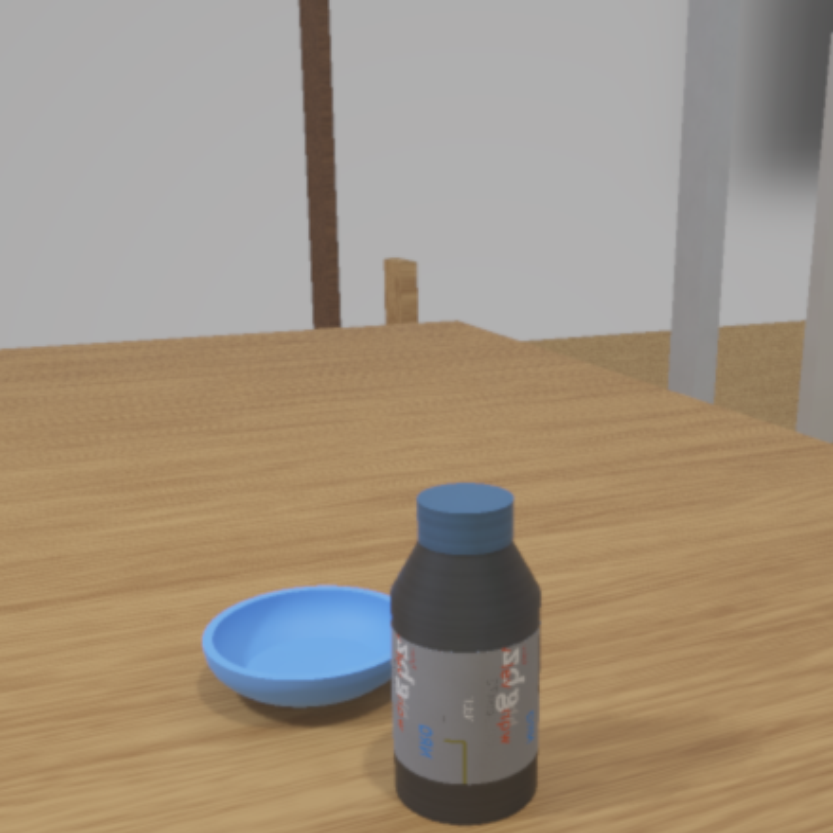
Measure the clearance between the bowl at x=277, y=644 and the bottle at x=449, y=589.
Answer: 3cm
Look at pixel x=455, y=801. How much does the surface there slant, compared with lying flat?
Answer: 90°
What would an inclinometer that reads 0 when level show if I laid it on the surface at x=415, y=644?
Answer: 89°
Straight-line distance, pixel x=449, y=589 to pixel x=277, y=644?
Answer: 15cm
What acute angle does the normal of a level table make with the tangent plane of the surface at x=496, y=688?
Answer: 0°
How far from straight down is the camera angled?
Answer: 76°
